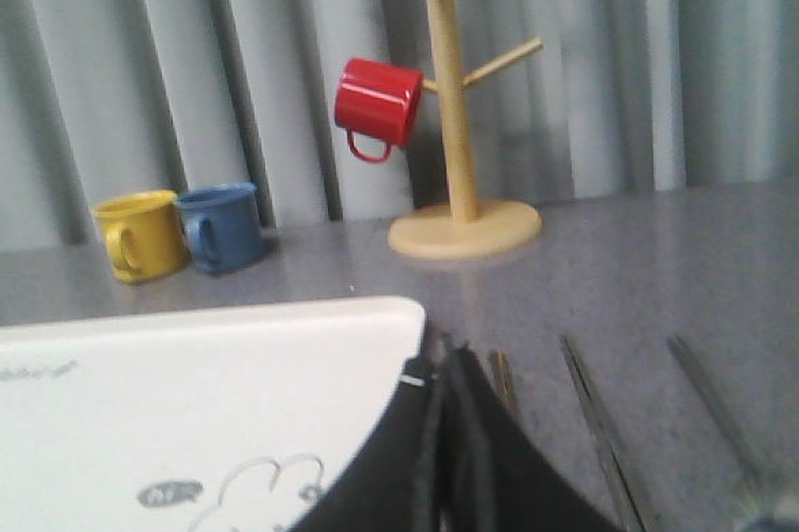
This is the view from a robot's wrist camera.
Would a move to the left bring the gripper in line with the spoon handle at column 697, row 376?
[a] No
[b] Yes
[a] No

What is the distance that the fingertips are from the white plate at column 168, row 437?
[a] 5 in
[b] 12 in
[b] 12 in

How far must the jaws travel forward to reach the level of the spoon handle at column 697, row 376?
[a] 8 in
[b] 17 in
[a] 8 in

